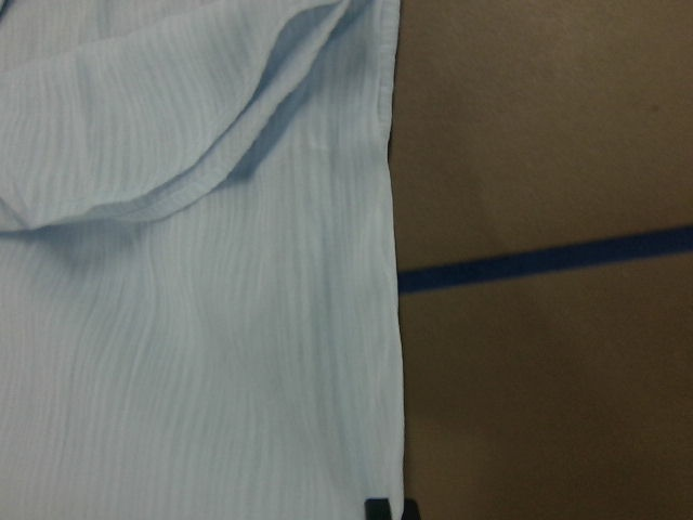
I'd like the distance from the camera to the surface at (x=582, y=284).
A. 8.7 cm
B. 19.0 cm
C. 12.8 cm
B
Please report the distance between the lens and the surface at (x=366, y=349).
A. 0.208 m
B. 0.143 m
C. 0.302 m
A
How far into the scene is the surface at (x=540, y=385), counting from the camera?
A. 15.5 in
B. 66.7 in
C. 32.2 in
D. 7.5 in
D
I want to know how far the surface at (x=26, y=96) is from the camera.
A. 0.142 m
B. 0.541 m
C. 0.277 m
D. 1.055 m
C
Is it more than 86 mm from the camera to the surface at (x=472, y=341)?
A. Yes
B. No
A
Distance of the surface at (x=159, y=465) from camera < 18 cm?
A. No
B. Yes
A
